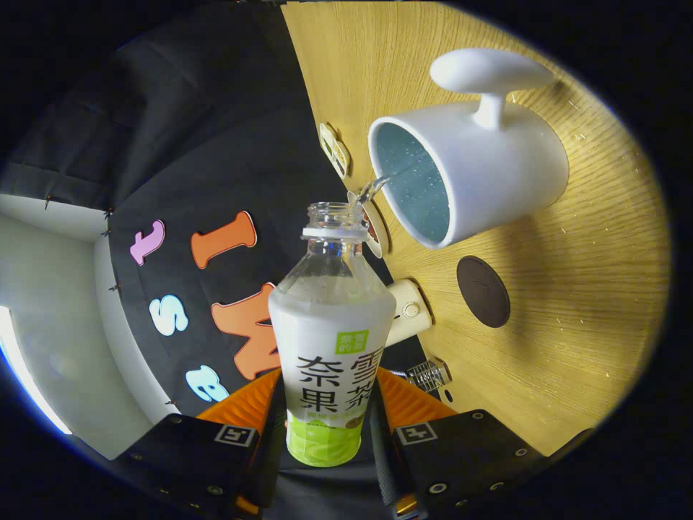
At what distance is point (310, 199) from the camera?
0.822 m

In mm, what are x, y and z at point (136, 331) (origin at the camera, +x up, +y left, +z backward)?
(-425, 1109, -829)

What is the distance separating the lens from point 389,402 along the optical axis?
96 millimetres

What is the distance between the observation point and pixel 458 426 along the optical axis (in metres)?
0.062

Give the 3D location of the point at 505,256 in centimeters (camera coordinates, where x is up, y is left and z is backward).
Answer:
(0.7, -16.7, -20.7)

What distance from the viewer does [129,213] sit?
895 millimetres

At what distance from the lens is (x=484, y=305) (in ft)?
0.917

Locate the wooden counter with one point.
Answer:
[581,289]

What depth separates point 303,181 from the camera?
2.733 feet

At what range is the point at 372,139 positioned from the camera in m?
0.120

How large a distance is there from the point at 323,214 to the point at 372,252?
68.3 cm

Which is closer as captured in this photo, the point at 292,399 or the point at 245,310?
the point at 292,399

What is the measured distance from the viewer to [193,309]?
2.609ft

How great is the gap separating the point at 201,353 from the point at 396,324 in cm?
81.8

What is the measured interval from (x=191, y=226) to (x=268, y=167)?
16.94 inches

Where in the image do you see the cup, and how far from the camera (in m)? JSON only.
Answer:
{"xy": [494, 166], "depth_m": 0.086}

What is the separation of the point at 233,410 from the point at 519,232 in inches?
10.07

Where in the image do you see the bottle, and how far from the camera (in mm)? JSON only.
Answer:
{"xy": [328, 339], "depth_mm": 89}

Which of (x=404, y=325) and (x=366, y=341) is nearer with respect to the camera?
(x=366, y=341)

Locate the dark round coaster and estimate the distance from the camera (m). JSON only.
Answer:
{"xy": [483, 291], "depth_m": 0.272}

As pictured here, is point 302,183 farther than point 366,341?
Yes
